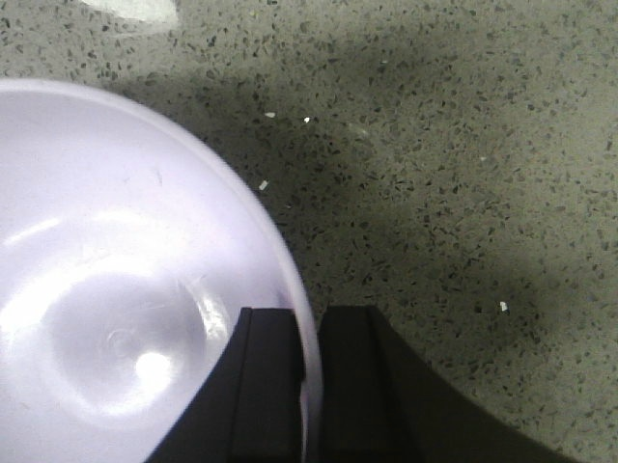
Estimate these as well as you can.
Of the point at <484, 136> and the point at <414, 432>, the point at <484, 136> is lower.
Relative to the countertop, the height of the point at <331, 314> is 2.2 in.
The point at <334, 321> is 2.3 in above the countertop.
